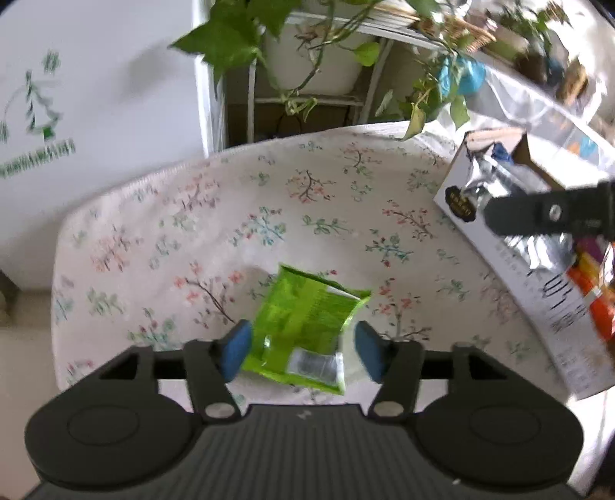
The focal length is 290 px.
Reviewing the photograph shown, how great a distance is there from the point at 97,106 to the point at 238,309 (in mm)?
243

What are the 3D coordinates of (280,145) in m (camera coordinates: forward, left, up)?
(0.327, 0.029, 0.136)

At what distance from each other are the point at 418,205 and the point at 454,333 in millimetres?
143

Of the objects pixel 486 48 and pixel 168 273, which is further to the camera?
pixel 486 48

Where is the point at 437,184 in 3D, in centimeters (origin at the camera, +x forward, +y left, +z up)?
(31.3, -16.2, 8.9)

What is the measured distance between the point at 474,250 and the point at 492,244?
1.05 inches

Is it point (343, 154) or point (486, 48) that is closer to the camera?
point (343, 154)

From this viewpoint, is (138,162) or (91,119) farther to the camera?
(138,162)

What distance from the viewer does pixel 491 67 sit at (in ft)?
1.122

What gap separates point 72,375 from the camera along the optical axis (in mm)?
144

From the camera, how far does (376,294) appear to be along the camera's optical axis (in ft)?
0.701

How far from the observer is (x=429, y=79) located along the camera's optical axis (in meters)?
0.319

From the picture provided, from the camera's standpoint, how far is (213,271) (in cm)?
21.3

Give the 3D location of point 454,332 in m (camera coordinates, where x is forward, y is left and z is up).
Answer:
(0.199, -0.119, -0.059)

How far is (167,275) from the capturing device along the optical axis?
20.6cm

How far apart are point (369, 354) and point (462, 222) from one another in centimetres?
21.0

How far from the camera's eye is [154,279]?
202 millimetres

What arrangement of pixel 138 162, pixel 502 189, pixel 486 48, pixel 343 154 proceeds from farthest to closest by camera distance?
pixel 486 48, pixel 343 154, pixel 138 162, pixel 502 189

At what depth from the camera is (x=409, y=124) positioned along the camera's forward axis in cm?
33.6

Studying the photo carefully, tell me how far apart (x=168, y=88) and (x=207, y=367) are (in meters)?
0.251

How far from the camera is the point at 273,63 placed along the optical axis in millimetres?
465

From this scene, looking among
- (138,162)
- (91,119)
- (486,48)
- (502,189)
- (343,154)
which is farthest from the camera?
(486,48)

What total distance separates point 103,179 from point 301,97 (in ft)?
1.355
